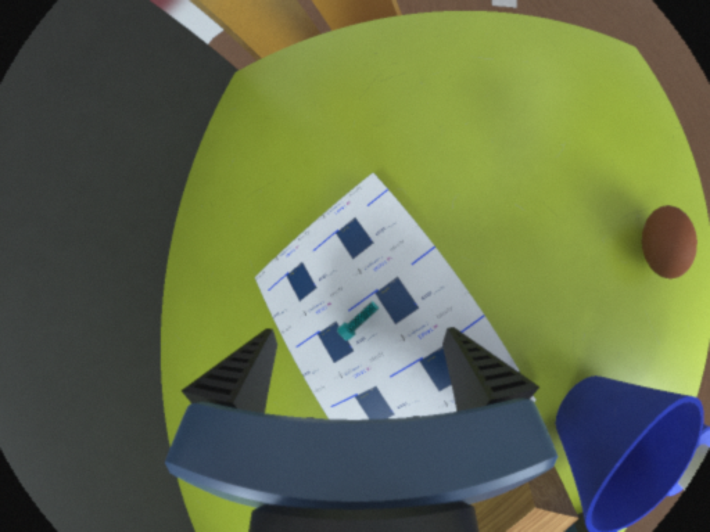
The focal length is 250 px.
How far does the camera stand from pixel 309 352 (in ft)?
0.626

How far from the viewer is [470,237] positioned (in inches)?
6.76

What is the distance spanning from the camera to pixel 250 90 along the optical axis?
0.325 meters

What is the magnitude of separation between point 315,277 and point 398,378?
10.1cm

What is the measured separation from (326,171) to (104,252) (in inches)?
13.69

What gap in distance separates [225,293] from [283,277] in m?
0.108

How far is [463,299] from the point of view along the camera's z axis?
0.500 feet

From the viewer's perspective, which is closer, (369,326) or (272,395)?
(369,326)

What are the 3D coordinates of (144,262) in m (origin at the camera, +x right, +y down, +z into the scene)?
(-0.339, -0.006, 0.300)

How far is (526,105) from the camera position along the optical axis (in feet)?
0.523

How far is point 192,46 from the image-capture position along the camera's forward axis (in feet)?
0.854

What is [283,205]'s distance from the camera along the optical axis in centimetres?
24.6

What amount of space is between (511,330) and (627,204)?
0.529ft

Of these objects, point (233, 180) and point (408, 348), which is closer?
point (408, 348)

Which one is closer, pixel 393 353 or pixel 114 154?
pixel 393 353

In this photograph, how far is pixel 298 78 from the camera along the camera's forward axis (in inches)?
10.97

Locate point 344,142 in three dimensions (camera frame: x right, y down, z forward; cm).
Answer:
(-1.0, -12.5, 22.8)
